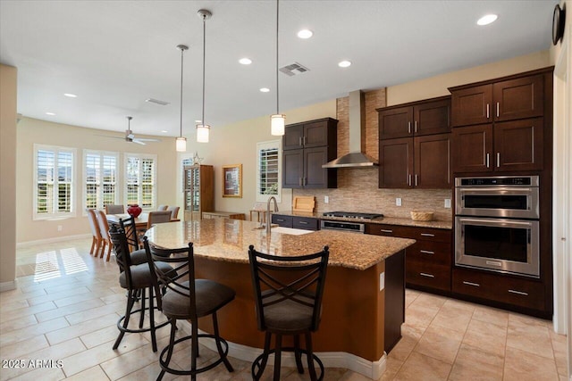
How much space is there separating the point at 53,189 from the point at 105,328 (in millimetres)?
5924

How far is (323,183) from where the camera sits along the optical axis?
5.01 metres

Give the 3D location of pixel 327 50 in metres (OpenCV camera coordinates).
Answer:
(0.49, -1.66, 3.37)

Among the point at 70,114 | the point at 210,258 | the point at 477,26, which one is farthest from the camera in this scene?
the point at 70,114

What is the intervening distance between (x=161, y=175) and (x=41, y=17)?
6570 millimetres

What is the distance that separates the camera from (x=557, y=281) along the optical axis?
280 cm

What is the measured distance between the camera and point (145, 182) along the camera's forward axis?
8727 millimetres

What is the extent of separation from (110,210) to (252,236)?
5467 millimetres

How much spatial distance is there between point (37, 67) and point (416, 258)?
566 cm

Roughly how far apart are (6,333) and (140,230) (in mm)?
2986

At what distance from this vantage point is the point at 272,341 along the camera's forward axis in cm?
221

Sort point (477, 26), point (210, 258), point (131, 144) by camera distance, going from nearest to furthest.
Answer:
point (210, 258) < point (477, 26) < point (131, 144)

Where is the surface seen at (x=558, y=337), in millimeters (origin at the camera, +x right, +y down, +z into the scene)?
(2543, 1378, 2664)

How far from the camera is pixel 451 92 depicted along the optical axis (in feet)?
11.8

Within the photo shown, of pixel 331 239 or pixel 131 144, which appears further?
pixel 131 144

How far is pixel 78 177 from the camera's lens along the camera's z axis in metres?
7.40

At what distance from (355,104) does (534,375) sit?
3.94 m

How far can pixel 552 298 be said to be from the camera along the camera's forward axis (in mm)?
2926

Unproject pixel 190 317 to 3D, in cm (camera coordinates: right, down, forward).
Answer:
(-62, 83, 186)

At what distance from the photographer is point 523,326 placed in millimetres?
2895

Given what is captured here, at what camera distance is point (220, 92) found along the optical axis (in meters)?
4.86

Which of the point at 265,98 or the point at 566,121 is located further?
the point at 265,98

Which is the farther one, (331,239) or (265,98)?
(265,98)
